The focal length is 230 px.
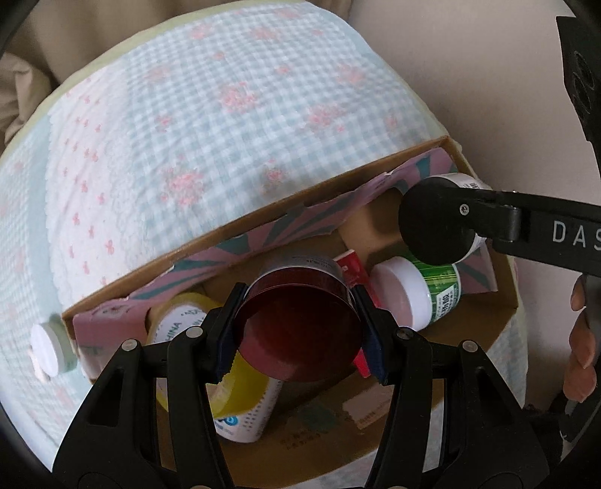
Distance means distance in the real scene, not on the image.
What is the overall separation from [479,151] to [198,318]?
575mm

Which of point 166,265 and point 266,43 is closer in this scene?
point 166,265

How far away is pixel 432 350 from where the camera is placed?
0.202ft

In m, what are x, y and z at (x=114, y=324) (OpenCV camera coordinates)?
(-0.145, 0.072, 0.125)

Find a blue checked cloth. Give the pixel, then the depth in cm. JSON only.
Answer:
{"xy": [225, 131], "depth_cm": 22.1}

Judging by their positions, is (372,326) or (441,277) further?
(441,277)

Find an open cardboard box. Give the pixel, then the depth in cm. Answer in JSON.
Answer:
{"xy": [261, 219], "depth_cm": 11.5}

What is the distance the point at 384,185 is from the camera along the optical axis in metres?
0.17

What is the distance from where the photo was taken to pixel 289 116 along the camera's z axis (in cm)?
23.4

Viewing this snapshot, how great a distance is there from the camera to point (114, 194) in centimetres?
19.2

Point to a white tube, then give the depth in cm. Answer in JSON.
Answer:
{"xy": [244, 421], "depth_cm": 12.9}

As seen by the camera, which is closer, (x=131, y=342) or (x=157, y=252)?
(x=131, y=342)

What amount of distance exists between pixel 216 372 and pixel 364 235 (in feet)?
0.60

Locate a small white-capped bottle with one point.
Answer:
(47, 345)

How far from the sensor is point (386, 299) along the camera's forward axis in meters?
0.16

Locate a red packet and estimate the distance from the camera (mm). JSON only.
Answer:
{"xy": [351, 265], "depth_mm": 174}

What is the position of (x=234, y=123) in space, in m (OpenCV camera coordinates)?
(-0.071, -0.119, 0.224)

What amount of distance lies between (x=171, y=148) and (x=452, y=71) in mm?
545

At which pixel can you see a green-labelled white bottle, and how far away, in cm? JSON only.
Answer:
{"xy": [424, 293], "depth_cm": 14.5}

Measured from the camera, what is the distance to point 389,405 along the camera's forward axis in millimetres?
124

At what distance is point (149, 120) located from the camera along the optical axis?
0.695ft

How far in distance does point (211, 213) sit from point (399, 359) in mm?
191

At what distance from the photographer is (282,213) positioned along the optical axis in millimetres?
118
